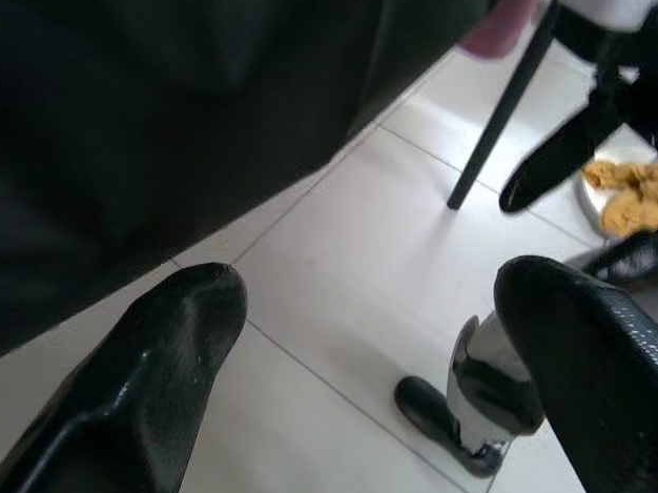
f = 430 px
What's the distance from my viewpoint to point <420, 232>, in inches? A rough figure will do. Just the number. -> 34
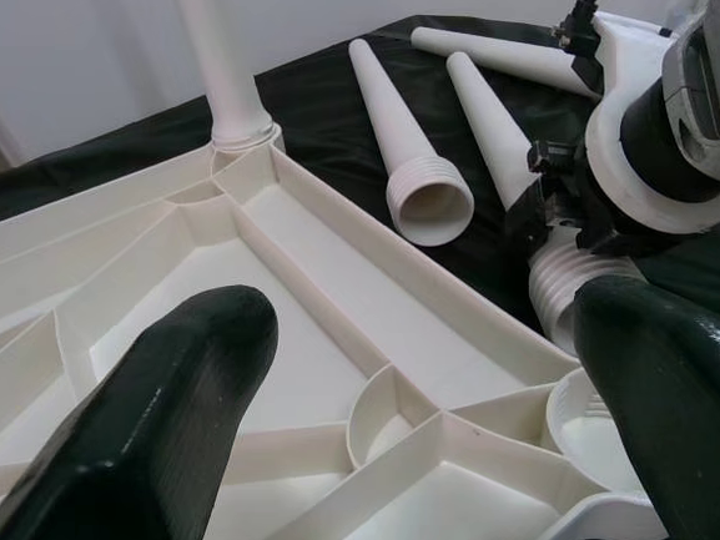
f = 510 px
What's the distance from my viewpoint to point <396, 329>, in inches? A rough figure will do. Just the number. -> 9
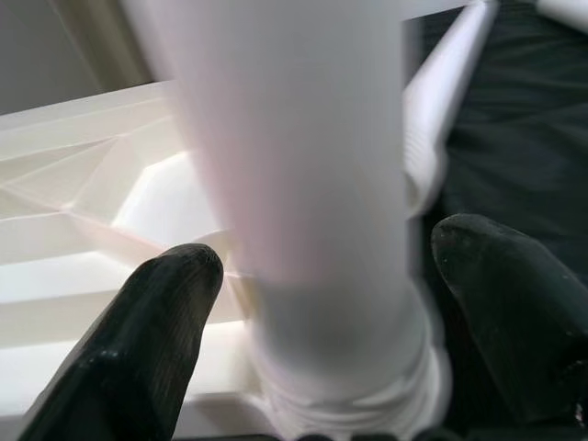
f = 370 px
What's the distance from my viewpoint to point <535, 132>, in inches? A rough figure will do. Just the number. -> 9
